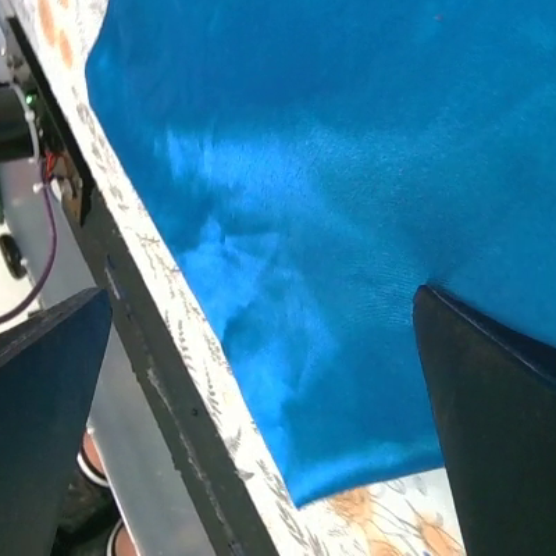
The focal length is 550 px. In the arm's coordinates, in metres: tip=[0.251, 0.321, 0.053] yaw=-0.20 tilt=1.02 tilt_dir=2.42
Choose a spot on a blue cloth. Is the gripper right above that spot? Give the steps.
Blue cloth: at (366, 96)
Spot straight below the gripper: (356, 263)
Error right in the image ≈ 0.000 m
Error up in the image ≈ 0.051 m
Image right, in the arm's axes = (cos(yaw), sin(yaw)) = (cos(-0.20), sin(-0.20)) = (0.980, -0.199)
Image up, in the arm's axes = (-sin(yaw), cos(yaw)) = (0.199, 0.980)
Move = error right × image right + error up × image up = 0.000 × (0.980, -0.199) + 0.051 × (0.199, 0.980) = (0.010, 0.050) m
Goal = tip + move = (0.251, 0.321) + (0.010, 0.050) = (0.261, 0.371) m
Length of the move = √(0.010² + 0.050²) = 0.051 m
Lined up (within 0.02 m)? 0.051 ≥ 0.02, so no
